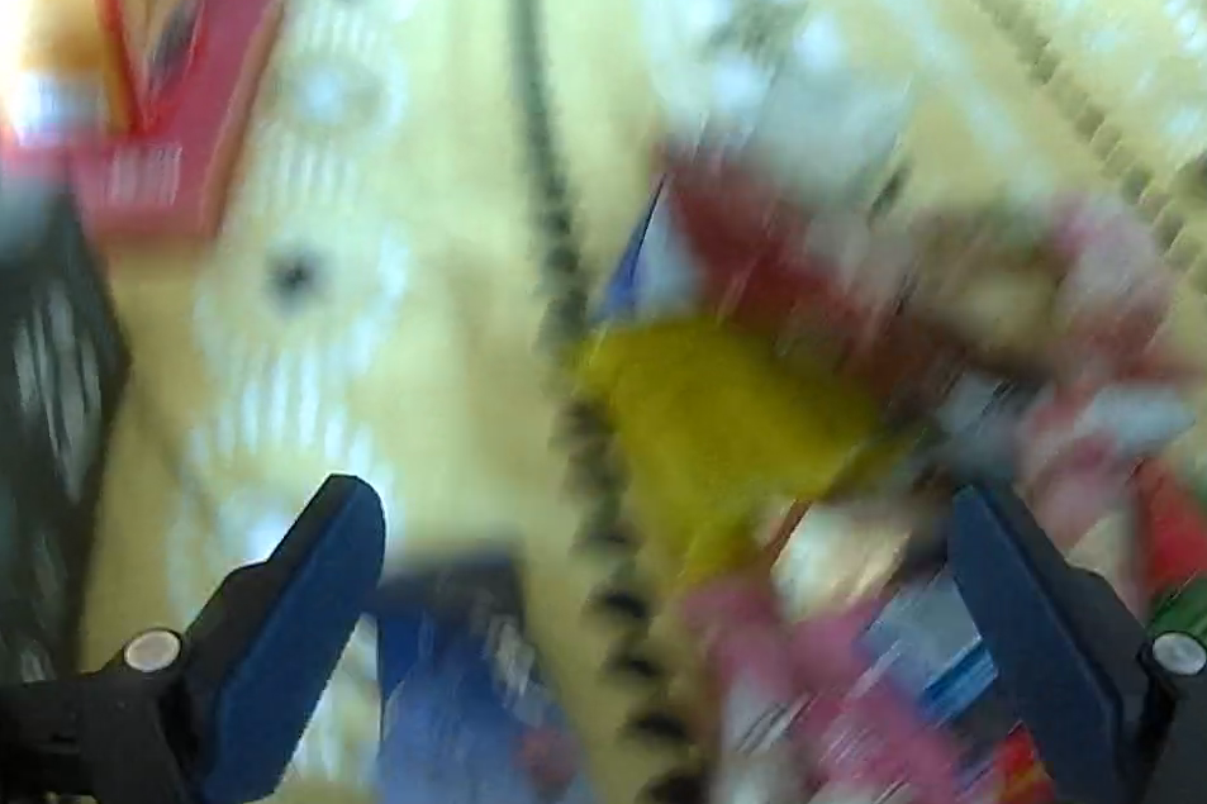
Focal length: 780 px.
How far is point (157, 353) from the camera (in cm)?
19.3
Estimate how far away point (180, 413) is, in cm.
18.2
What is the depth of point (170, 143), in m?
0.234
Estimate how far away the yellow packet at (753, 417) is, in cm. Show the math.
True span ≈ 6.6 cm
Endpoints: (621, 473), (844, 379)
Span in pixels = √((844 − 621)² + (473 − 379)²) = 242 px
Distance = focal length × true span / span in pixels = 780 × 6.6 / 242 = 21.3 cm
